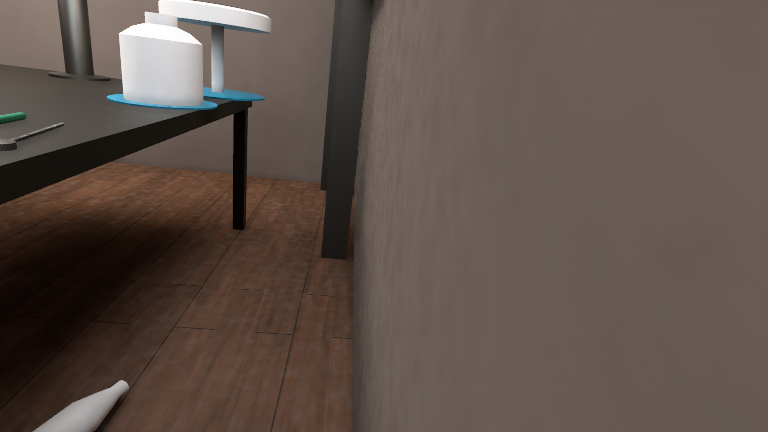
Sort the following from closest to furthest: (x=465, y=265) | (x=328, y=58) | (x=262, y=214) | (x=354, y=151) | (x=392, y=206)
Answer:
(x=465, y=265) → (x=392, y=206) → (x=354, y=151) → (x=262, y=214) → (x=328, y=58)

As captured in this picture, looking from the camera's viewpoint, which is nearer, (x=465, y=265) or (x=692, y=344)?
(x=692, y=344)

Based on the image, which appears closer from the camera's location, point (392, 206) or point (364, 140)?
point (392, 206)

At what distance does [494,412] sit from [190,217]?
2547mm

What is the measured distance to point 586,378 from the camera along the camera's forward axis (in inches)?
5.65

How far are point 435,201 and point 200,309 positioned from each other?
148.0cm

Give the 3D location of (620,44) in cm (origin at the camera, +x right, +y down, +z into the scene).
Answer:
(8.1, -5.8, 14.3)

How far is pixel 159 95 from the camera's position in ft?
4.65

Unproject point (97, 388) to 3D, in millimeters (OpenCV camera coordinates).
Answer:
(-818, 492, 1196)

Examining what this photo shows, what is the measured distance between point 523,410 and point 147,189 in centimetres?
313.1

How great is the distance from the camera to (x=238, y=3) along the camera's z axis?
3.02 m

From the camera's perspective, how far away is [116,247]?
2.00 metres

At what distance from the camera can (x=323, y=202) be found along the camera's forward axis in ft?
9.97

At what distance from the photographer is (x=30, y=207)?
7.590 ft

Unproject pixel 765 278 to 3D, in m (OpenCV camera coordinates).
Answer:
(0.079, 0.013, 0.087)

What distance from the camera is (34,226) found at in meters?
2.10

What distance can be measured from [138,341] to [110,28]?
104.93 inches

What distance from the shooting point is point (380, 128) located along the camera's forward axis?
3.954ft

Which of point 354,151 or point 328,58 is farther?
point 328,58

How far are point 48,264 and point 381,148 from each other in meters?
1.62

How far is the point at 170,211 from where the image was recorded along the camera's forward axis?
8.245ft

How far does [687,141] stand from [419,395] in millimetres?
340

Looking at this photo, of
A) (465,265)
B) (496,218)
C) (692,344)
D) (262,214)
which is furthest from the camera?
(262,214)
